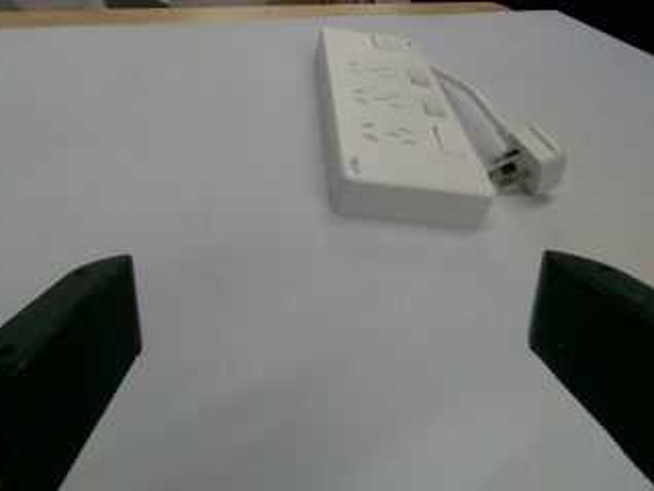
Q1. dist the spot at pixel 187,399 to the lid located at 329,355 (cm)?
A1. Not in the image

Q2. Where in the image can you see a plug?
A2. 530,158

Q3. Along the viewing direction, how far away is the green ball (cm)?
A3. Green ball not visible

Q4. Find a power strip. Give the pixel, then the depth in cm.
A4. 397,131, 27.3 centimetres

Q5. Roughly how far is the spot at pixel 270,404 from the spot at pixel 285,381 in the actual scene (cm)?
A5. 1.1 centimetres

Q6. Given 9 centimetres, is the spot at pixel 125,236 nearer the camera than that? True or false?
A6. False

